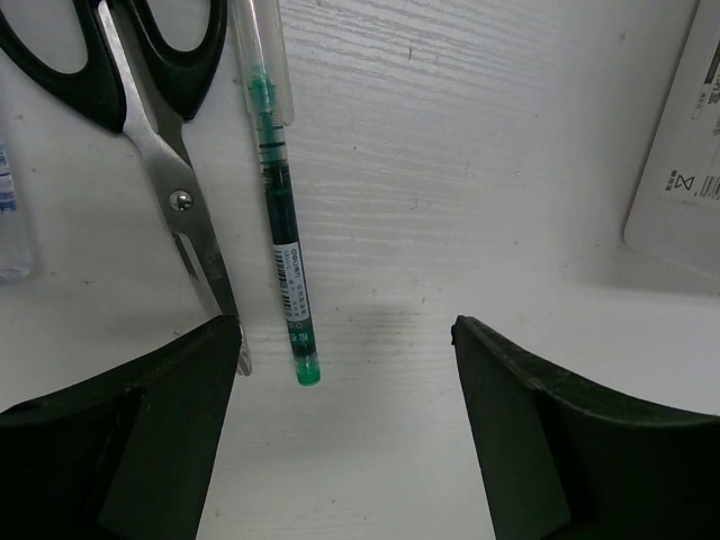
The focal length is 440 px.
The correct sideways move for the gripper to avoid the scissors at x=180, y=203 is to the right.
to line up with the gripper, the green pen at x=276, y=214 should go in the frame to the right.
